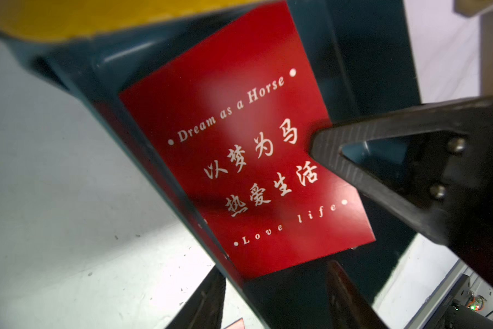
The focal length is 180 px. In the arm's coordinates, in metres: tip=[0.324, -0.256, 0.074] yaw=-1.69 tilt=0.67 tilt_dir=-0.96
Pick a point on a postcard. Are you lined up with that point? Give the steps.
Postcard: at (241, 170)
Where the gripper would land if lowered vertically: (247, 244)
Gap right in the image ~ -0.008 m
Gap up in the image ~ 0.046 m
Image right, in the arm's axes = (cos(yaw), sin(yaw)) = (cos(-1.69), sin(-1.69)) = (-0.119, -0.993)
Image up, in the arm's axes = (-sin(yaw), cos(yaw)) = (0.993, -0.119)
Move = gap right * image right + gap up * image up = -0.008 * (-0.119, -0.993) + 0.046 * (0.993, -0.119) = (0.047, 0.002) m
New position = tip + move = (0.324, -0.256) + (0.047, 0.002) = (0.371, -0.254) m
Length of the move = sqrt(0.047**2 + 0.002**2) = 0.047 m
Lined up (within 0.02 m)? 0.047 >= 0.02, so no
